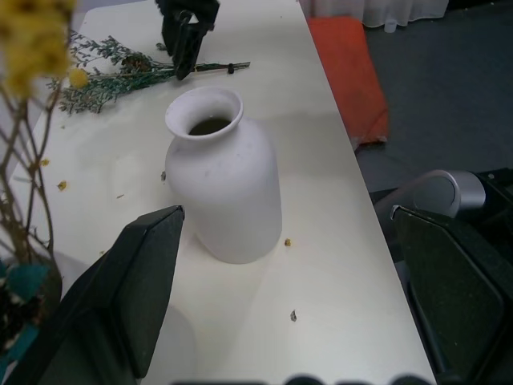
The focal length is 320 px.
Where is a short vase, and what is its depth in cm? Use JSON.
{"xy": [225, 184], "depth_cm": 19.1}
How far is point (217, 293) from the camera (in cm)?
25.9
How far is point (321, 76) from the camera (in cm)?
40.8
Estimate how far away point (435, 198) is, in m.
0.404
